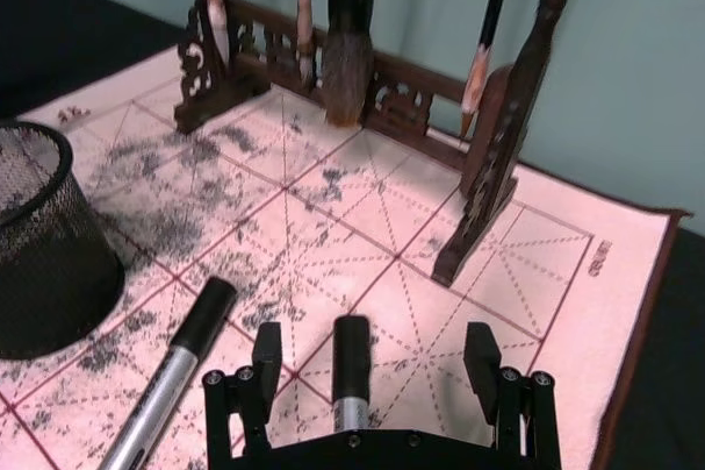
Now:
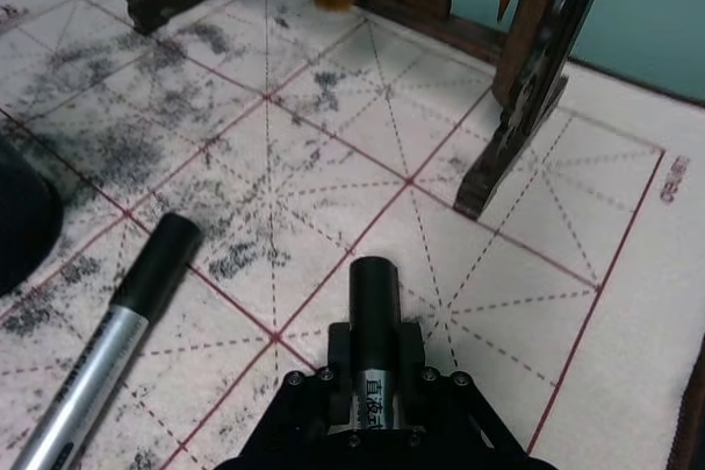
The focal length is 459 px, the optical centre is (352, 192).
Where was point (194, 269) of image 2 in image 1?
[230, 321]
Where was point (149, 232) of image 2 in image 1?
[195, 292]
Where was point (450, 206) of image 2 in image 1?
[428, 276]
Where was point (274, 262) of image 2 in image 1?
[293, 317]
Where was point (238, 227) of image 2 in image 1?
[264, 290]
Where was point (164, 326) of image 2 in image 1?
[208, 365]
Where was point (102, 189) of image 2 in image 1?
[156, 257]
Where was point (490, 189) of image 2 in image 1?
[458, 263]
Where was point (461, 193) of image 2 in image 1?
[437, 267]
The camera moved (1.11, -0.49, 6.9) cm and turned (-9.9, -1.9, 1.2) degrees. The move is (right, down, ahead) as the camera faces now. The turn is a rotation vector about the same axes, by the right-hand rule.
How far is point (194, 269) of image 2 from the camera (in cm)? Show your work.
Match in image 1: (230, 321)
Lens distortion: small
Without the rotation = (230, 321) rotated by (9.9, 1.9, -1.2) degrees = (252, 240)
Disparity in x = 252 - 194 = 58 px
Pixels from centre = 252 - 352 = -100 px
Depth = (focal length · move right - pixels from centre · move ahead) / disparity = (459 · 1.11 - (-100) · 6.9) / 58 = (509.49 - (-690)) / 58 = 1199.49 / 58 = 20.7 cm
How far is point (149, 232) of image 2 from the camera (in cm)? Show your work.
Match in image 1: (195, 292)
Lens distortion: small
Without the rotation = (195, 292) rotated by (9.9, 1.9, -1.2) degrees = (216, 214)
Disparity in x = 216 - 149 = 67 px
Pixels from centre = 216 - 352 = -136 px
Depth = (focal length · move right - pixels from centre · move ahead) / disparity = (459 · 1.11 - (-136) · 6.9) / 67 = (509.49 - (-938.4)) / 67 = 1447.89 / 67 = 21.6 cm
